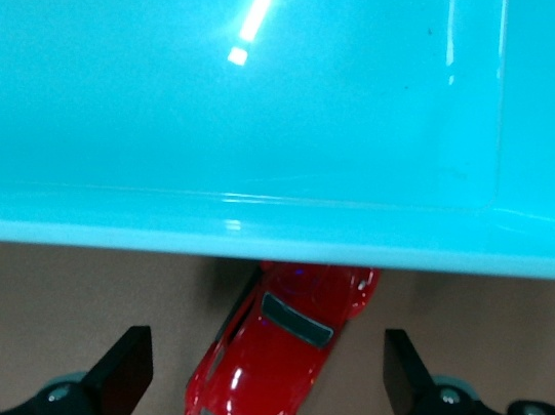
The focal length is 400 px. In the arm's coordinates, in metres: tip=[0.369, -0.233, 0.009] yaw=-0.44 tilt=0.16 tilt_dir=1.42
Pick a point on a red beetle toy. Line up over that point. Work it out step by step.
Red beetle toy: pixel (280, 356)
Going straight down, the gripper lands at: (271, 337)
Gap right in the image ~ 0.004 m
Gap up in the image ~ -0.007 m
Image right, in the arm's axes = (cos(yaw), sin(yaw)) = (cos(-0.44), sin(-0.44)) = (0.905, -0.426)
Image up, in the arm's axes = (-sin(yaw), cos(yaw)) = (0.426, 0.905)
Move = gap right * image right + gap up * image up = 0.004 * (0.905, -0.426) + (-0.007) * (0.426, 0.905) = (0.001, -0.008) m
New position = tip + move = (0.369, -0.233) + (0.001, -0.008) = (0.370, -0.241) m
Length of the move = sqrt(0.001**2 + (-0.008)**2) = 0.008 m
Already lined up (within 0.02 m)? 0.008 < 0.02, so yes
